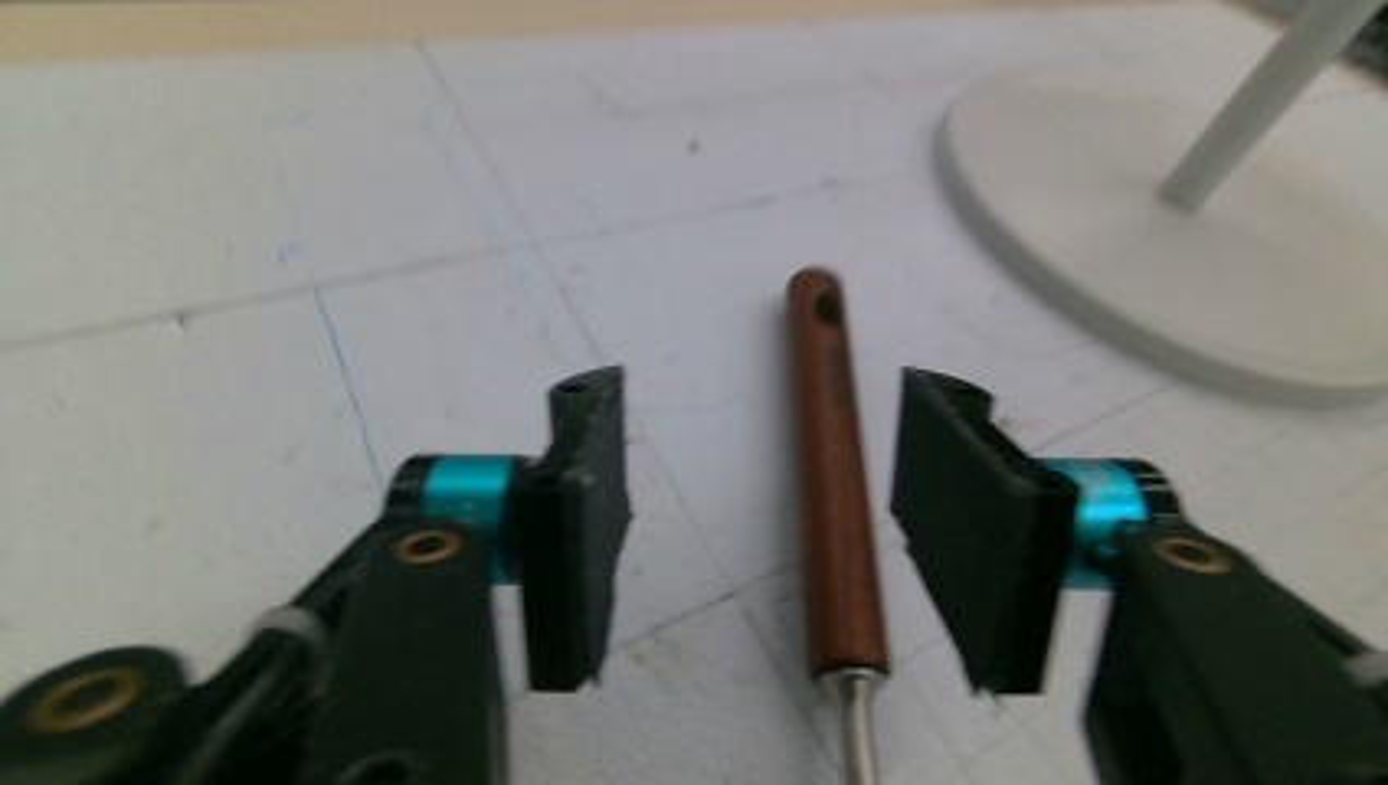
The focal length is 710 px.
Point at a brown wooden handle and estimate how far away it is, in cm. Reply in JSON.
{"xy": [846, 629], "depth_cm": 14.7}
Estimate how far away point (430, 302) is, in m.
0.207
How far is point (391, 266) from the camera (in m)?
0.213
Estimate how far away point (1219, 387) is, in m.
0.247
